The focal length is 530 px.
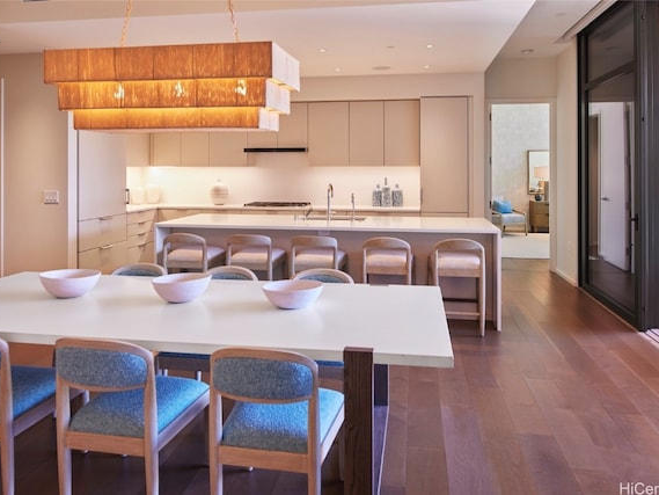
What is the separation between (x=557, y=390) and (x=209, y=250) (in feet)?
9.07

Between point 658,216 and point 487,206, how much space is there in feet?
8.48

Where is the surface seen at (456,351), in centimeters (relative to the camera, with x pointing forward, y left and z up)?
(360, -86, -71)

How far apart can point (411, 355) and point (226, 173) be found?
6.07m

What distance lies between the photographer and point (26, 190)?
508cm

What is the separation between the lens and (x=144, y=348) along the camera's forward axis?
65.0 inches

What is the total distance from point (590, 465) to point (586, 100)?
4318mm

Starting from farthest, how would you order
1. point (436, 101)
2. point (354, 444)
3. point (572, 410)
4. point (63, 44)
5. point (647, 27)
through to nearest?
point (436, 101)
point (63, 44)
point (647, 27)
point (572, 410)
point (354, 444)

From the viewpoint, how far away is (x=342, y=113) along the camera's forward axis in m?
6.60

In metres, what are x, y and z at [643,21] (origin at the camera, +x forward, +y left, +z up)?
(3.87, -2.31, 1.66)

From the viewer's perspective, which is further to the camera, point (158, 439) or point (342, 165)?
point (342, 165)

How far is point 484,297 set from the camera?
3970 millimetres

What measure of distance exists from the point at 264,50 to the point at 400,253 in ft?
6.64

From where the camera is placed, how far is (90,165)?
534 cm

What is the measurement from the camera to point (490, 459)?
86.3 inches

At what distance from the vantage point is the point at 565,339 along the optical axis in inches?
152

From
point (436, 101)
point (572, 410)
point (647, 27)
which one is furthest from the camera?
point (436, 101)

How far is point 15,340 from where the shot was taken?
176 cm

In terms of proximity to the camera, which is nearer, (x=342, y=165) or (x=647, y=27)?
(x=647, y=27)

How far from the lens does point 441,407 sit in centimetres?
272

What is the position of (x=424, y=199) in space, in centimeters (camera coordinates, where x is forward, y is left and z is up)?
(640, -114, 57)

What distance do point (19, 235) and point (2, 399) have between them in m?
3.91

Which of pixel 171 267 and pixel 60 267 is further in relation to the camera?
pixel 60 267
